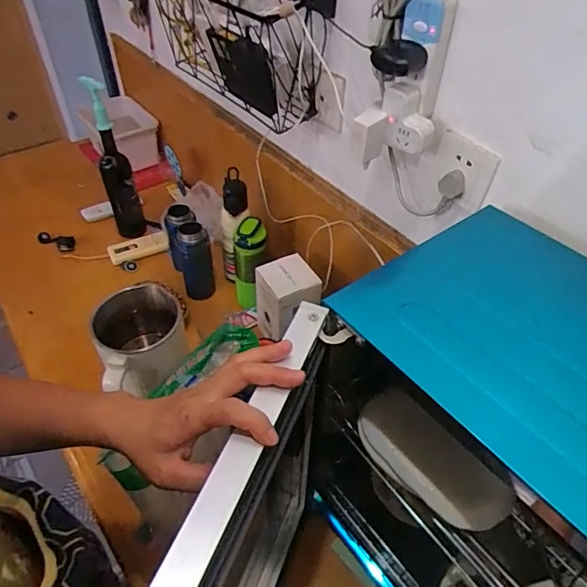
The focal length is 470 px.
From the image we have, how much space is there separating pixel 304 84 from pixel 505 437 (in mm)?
615

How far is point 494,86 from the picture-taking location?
21.85 inches

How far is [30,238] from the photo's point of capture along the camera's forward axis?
1172 millimetres

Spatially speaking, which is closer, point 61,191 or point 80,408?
point 80,408

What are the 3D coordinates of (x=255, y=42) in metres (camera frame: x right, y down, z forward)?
(-0.057, -0.376, 0.705)

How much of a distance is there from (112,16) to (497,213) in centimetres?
122.0

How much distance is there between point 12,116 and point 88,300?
1.474 metres

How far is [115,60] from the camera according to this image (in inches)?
55.34

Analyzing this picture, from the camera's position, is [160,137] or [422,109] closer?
[422,109]

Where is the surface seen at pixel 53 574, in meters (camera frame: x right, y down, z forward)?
(-0.152, 0.178, 0.298)

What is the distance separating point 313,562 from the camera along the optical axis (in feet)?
2.300

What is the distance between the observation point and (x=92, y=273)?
1.133 metres

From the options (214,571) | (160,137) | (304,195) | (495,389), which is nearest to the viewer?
(214,571)

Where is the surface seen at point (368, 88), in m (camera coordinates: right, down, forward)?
(0.116, -0.319, 0.732)

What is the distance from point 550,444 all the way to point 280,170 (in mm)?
861

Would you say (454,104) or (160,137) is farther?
(160,137)

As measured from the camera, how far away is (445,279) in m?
0.462

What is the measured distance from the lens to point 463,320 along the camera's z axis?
1.419 feet

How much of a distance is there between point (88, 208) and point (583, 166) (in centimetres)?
113.0

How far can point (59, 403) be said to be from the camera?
401 mm

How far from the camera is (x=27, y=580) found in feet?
1.028

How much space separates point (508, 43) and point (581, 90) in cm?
9.9

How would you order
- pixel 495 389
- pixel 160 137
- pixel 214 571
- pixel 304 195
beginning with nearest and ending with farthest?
1. pixel 214 571
2. pixel 495 389
3. pixel 304 195
4. pixel 160 137
